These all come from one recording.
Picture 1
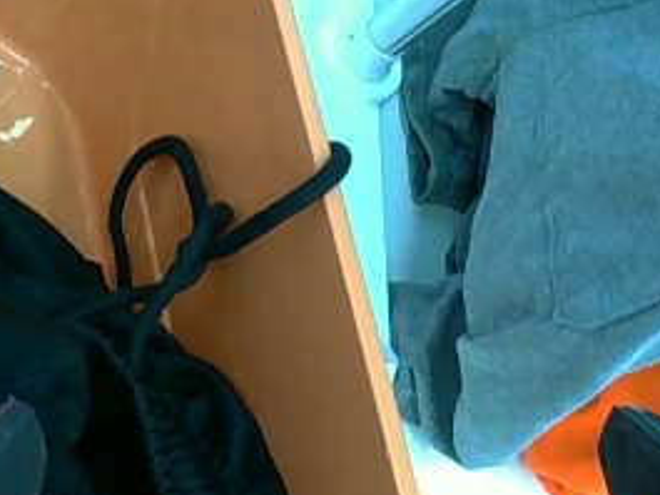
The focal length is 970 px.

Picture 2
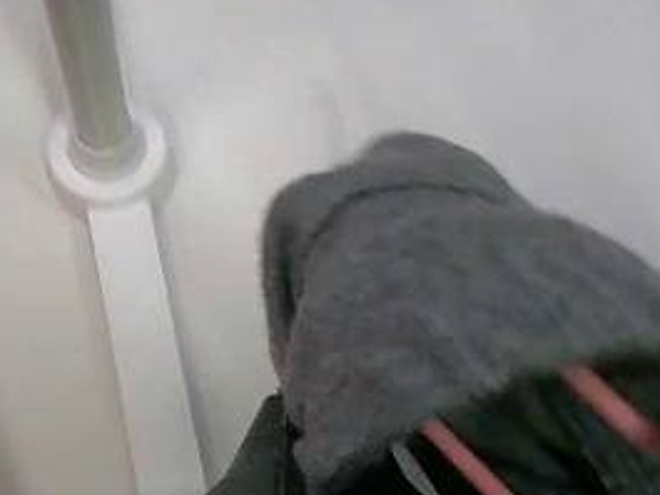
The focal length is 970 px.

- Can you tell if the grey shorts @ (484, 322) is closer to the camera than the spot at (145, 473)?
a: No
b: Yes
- b
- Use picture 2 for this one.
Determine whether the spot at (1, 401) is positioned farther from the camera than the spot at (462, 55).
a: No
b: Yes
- a
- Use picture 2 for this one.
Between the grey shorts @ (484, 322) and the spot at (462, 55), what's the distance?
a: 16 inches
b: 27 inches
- a
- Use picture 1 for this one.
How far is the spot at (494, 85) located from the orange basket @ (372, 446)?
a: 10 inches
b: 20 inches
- a
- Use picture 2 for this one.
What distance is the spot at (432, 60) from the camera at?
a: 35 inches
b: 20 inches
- b
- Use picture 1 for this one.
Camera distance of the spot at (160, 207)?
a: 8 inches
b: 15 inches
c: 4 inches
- b
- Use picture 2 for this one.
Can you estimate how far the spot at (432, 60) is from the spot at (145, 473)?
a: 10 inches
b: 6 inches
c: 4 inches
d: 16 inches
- a
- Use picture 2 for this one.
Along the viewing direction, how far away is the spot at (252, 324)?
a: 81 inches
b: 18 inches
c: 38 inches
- b
